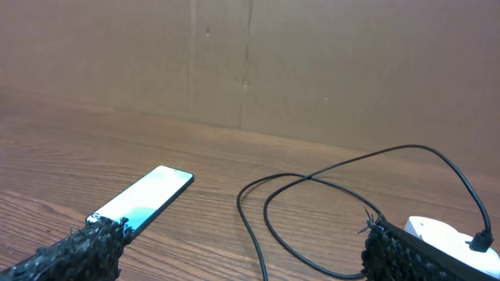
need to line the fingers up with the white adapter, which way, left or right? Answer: right
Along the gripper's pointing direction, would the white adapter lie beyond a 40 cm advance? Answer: no
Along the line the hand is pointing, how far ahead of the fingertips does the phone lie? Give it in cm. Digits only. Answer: 22.4
